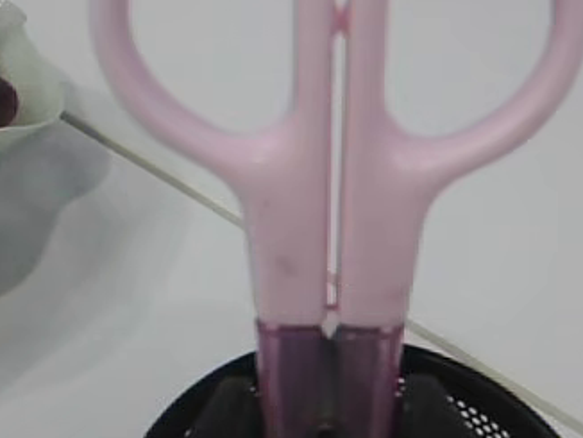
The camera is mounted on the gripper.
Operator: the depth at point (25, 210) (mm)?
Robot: Roughly 353mm.
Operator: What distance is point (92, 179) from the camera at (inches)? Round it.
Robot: The camera is 15in from point (92, 179).
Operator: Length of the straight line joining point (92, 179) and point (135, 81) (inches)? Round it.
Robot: Close to 11in.
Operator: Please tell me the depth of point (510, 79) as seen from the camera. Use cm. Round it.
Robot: That's 46cm.
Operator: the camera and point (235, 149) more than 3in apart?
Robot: Yes
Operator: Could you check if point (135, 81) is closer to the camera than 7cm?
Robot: No
